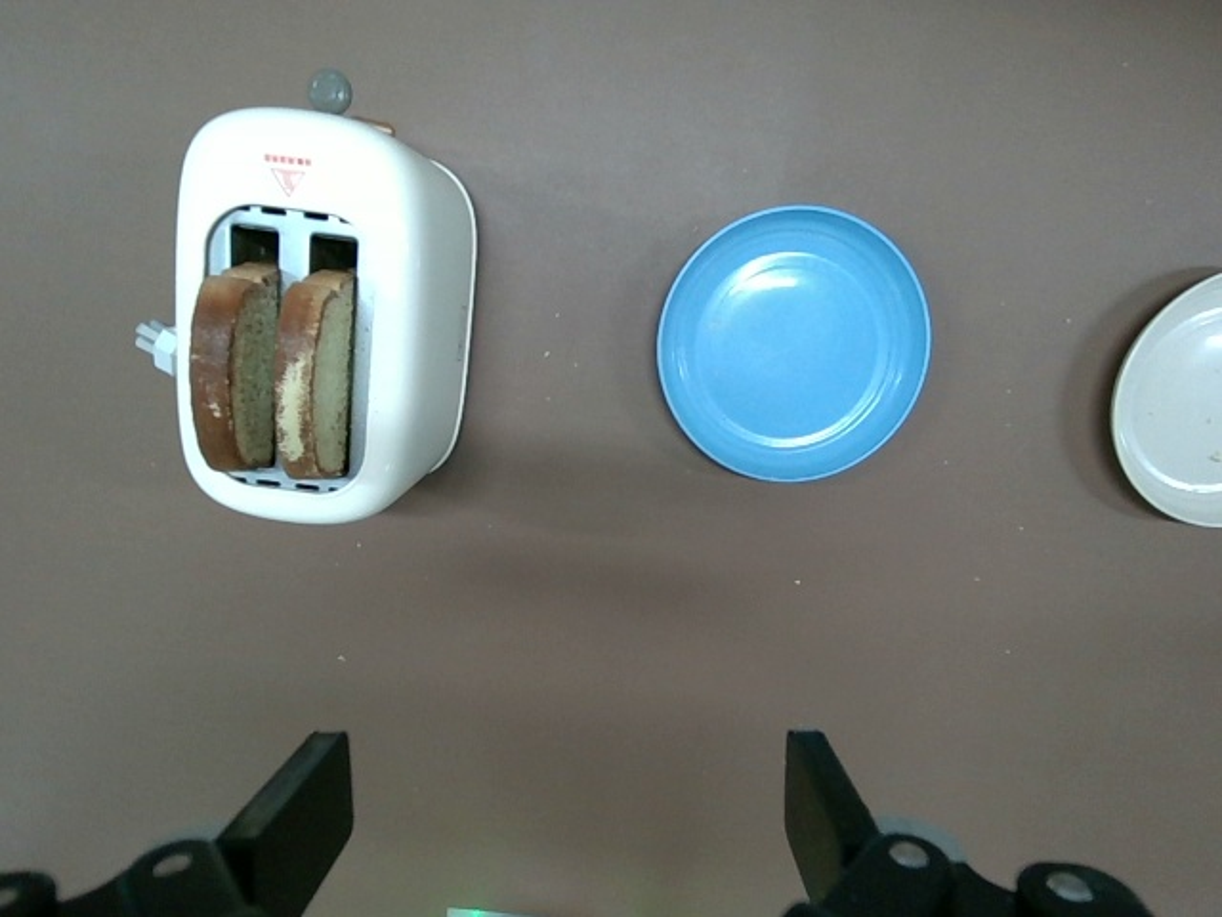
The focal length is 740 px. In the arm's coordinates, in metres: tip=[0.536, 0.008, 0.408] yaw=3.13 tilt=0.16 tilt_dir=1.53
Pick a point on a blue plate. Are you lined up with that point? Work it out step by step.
Blue plate: pixel (795, 316)
Where the gripper would land: (606, 412)
Error right in the picture ≈ 0.141 m
Error up in the picture ≈ 0.070 m
Picture right, in the arm's axes = (cos(yaw), sin(yaw)) = (cos(3.13), sin(3.13)) = (-1.000, 0.012)
Picture up, in the arm's axes = (-sin(yaw), cos(yaw)) = (-0.012, -1.000)
Move = error right * picture right + error up * picture up = 0.141 * (-1.000, 0.012) + 0.070 * (-0.012, -1.000) = (-0.142, -0.068) m
Goal = tip + move = (0.536, 0.008) + (-0.142, -0.068) = (0.394, -0.060) m
Length of the move = sqrt((-0.142)^2 + (-0.068)^2) = 0.157 m
Lined up (within 0.02 m)? 0.157 >= 0.02, so no
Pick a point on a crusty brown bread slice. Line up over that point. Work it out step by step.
Crusty brown bread slice: pixel (235, 306)
Where the gripper would land: (606, 412)
Error right in the picture ≈ -0.170 m
Error up in the picture ≈ 0.091 m
Picture right, in the arm's axes = (cos(yaw), sin(yaw)) = (cos(3.13), sin(3.13)) = (-1.000, 0.012)
Picture up, in the arm's axes = (-sin(yaw), cos(yaw)) = (-0.012, -1.000)
Move = error right * picture right + error up * picture up = -0.170 * (-1.000, 0.012) + 0.091 * (-0.012, -1.000) = (0.169, -0.093) m
Goal = tip + move = (0.536, 0.008) + (0.169, -0.093) = (0.705, -0.085) m
Length of the move = sqrt(0.169^2 + (-0.093)^2) = 0.193 m
Lined up before moving (within 0.02 m)? 0.193 >= 0.02, so no
